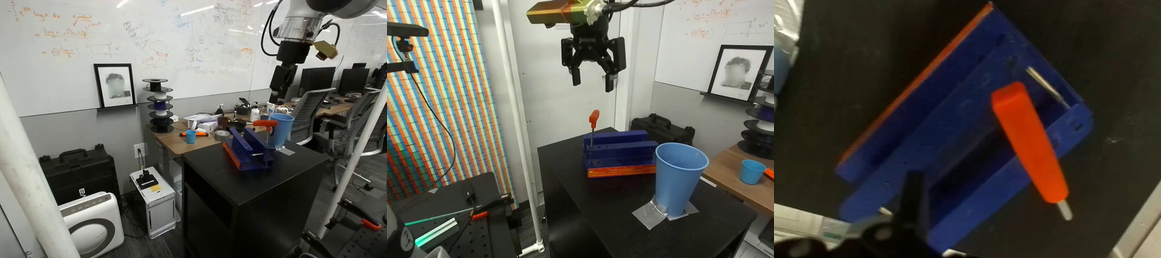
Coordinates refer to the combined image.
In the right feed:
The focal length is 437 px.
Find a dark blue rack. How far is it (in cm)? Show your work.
Position in the image: (946, 134)
Edge pixels: (900, 96), (1008, 200)
Size in pixels = sqrt((1008 - 900)^2 + (200 - 96)^2) = 150 px
True size: about 11.9 cm
Distance = focal length * true size / size in pixels = 437 * 11.9 / 150 = 34.7 cm
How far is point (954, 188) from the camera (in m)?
0.375
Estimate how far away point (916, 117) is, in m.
0.352
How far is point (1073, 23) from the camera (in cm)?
39.2
